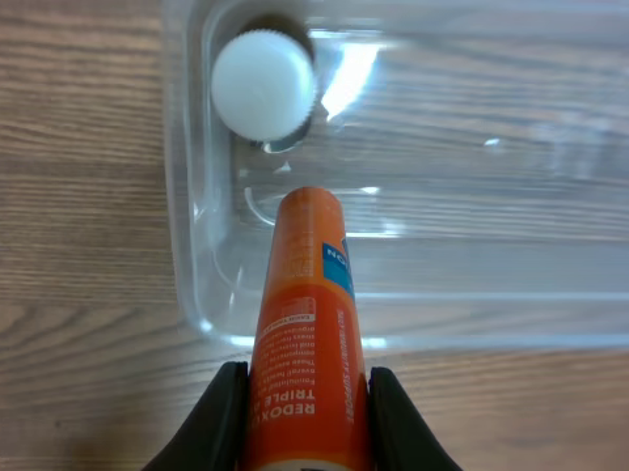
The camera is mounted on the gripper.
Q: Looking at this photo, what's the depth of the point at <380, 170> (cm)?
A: About 24.6 centimetres.
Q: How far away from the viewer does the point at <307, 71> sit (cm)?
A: About 11.5 centimetres.
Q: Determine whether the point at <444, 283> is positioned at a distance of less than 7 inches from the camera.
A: nope
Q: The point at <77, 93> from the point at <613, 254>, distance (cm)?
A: Best guess: 33.5 centimetres.
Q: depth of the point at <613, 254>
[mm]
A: 279 millimetres, roughly.
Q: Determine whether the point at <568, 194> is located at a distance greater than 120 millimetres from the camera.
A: yep
